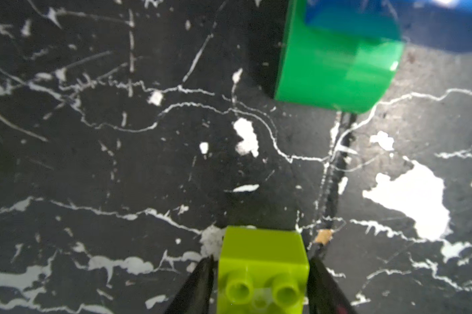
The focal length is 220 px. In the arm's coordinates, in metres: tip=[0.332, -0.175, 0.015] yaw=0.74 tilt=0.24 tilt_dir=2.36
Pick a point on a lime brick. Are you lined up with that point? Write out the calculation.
Lime brick: at (263, 280)
Going straight down, the gripper lands at: (262, 270)
Offset right in the picture ≈ 0.001 m
Offset up in the picture ≈ 0.009 m (measured in the arm's xy plane; from this camera angle, the point appears below the landing spot)
Picture right, in the arm's axes = (cos(yaw), sin(yaw)) = (cos(0.74), sin(0.74)) = (0.738, 0.674)
Picture up, in the arm's axes = (-sin(yaw), cos(yaw)) = (-0.674, 0.738)
Move = offset right × picture right + offset up × picture up = 0.001 × (0.738, 0.674) + 0.009 × (-0.674, 0.738) = (-0.005, 0.007) m
New position = tip + move = (0.332, -0.175) + (-0.005, 0.007) = (0.327, -0.168) m
Distance to move = √((-0.005)² + 0.007²) = 0.009 m
Lined up (within 0.02 m)? 0.009 < 0.02, so yes
